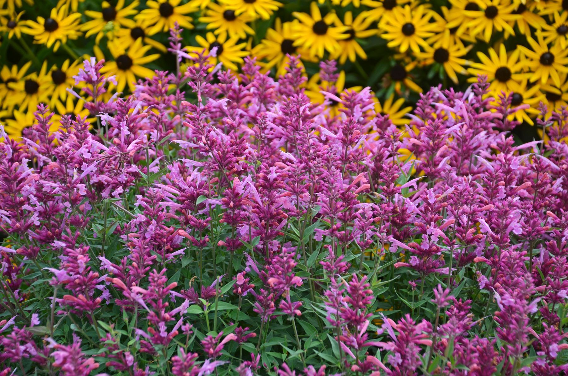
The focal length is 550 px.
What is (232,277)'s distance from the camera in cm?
244

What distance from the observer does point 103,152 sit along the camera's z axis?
2.54m

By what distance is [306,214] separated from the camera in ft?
7.57

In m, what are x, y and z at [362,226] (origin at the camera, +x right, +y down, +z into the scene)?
(0.32, 0.16, 2.28)

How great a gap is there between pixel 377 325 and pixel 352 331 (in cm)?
83

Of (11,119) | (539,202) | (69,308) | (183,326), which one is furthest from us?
(11,119)

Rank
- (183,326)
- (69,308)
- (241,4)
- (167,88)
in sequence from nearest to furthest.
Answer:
(183,326) < (69,308) < (167,88) < (241,4)

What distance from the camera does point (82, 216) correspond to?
261cm

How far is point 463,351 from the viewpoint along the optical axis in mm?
2035

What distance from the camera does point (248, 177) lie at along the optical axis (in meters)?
2.30

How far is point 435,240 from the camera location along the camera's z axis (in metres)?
2.27

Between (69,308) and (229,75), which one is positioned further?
(229,75)

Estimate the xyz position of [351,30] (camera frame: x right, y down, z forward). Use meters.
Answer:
(0.66, -1.55, 5.37)

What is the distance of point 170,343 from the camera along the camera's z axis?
2229mm

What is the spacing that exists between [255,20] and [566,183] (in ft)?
12.1

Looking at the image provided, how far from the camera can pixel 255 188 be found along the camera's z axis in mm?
2268

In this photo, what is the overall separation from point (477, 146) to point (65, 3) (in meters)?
4.82

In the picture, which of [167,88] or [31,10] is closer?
[167,88]

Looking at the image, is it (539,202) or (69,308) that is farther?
(539,202)

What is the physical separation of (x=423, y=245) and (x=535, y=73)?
10.7 feet

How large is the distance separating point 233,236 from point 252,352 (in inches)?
19.0

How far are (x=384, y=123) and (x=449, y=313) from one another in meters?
1.57

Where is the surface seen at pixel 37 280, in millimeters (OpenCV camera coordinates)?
(-1194, 448, 2646)
